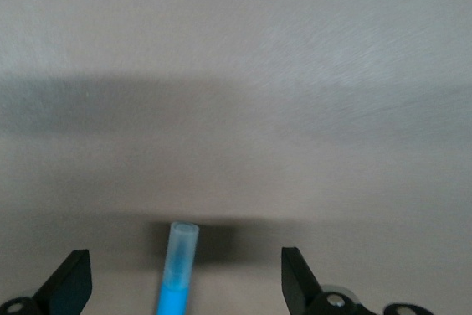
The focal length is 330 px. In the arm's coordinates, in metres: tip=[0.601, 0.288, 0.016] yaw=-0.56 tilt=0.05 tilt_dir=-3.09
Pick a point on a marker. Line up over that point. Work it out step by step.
Marker: at (172, 290)
Going straight down, the gripper lands at: (188, 244)
Offset right in the image ≈ -0.008 m
Offset up in the image ≈ -0.024 m
Image right, in the arm's axes = (cos(yaw), sin(yaw)) = (cos(-0.56), sin(-0.56)) = (0.847, -0.531)
Image up, in the arm's axes = (-sin(yaw), cos(yaw)) = (0.531, 0.847)
Move = offset right × image right + offset up × image up = -0.008 × (0.847, -0.531) + (-0.024) × (0.531, 0.847) = (-0.020, -0.016) m
Target = tip + move = (0.601, 0.288) + (-0.020, -0.016) = (0.581, 0.272) m
Length of the move = √((-0.020)² + (-0.016)²) = 0.026 m
Lined up before moving (within 0.02 m)? 0.026 ≥ 0.02, so no
